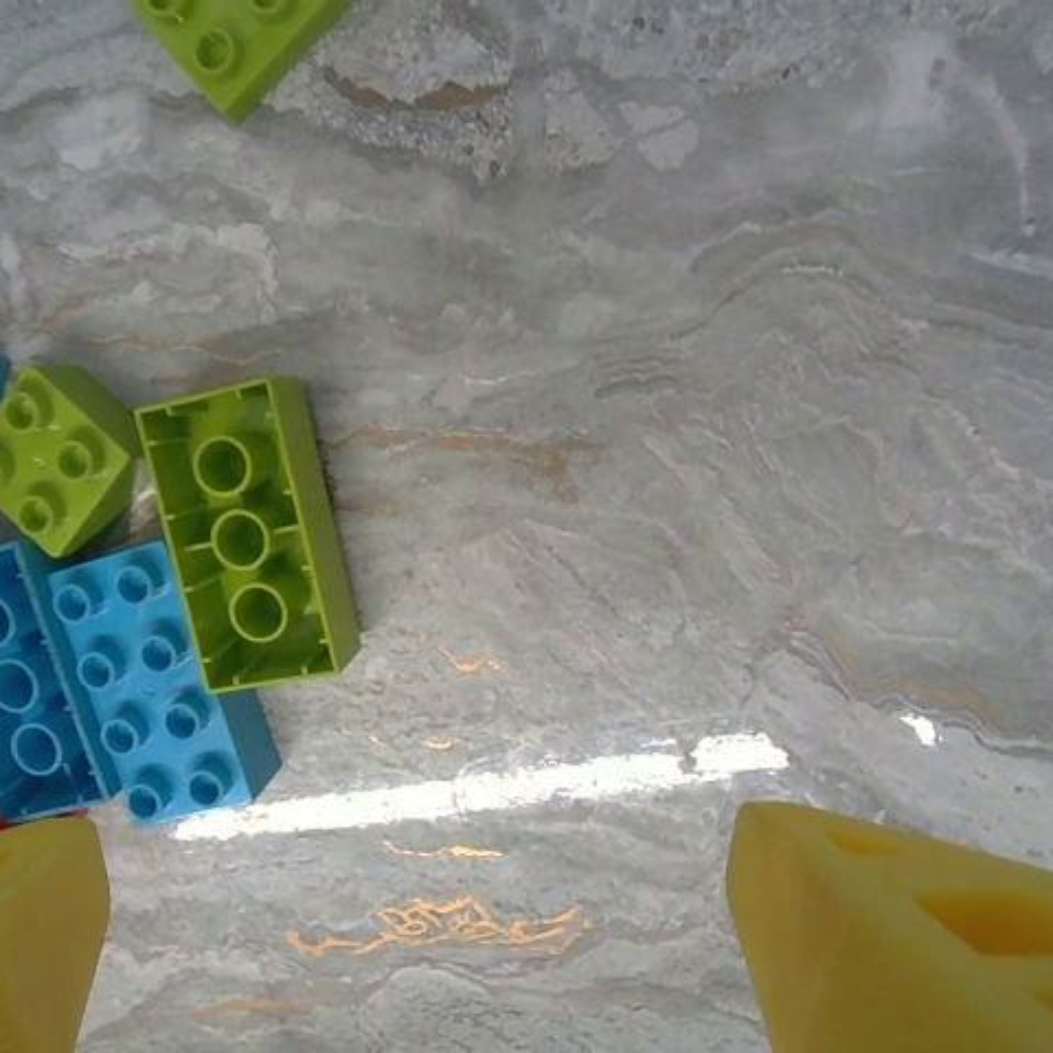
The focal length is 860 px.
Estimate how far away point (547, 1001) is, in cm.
20.8
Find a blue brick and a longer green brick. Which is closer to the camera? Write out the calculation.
Blue brick: pixel (191, 751), depth ≈ 19.5 cm
Longer green brick: pixel (235, 44), depth ≈ 17.5 cm
Comparison: 17.5 < 19.5
Answer: longer green brick
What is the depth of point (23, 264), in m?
0.205
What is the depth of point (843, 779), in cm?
18.5
